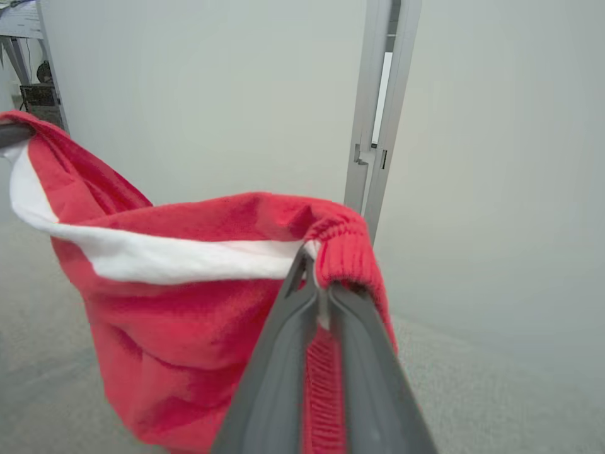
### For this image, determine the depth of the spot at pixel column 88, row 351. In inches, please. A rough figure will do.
12 inches

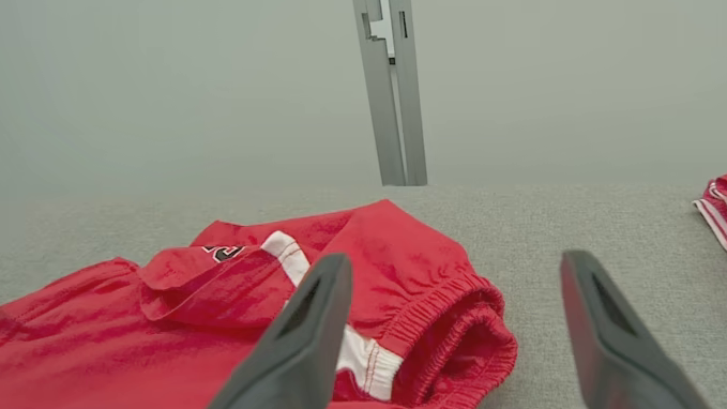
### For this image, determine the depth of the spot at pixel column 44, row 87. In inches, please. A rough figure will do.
38 inches

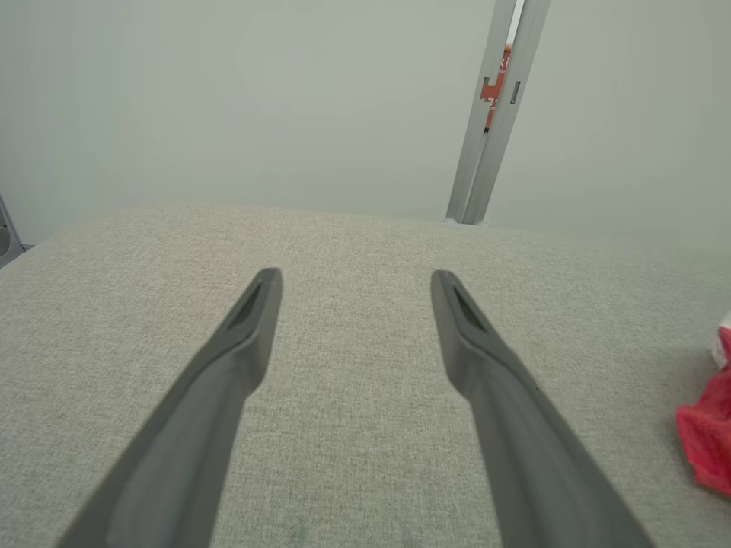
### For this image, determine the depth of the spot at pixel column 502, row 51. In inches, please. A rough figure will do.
23 inches

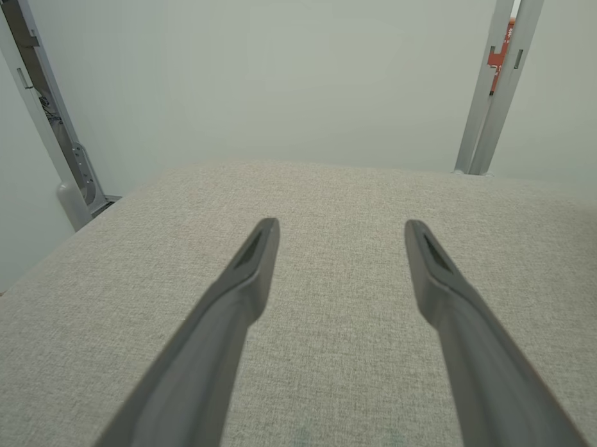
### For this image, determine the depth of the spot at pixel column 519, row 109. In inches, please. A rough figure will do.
23 inches

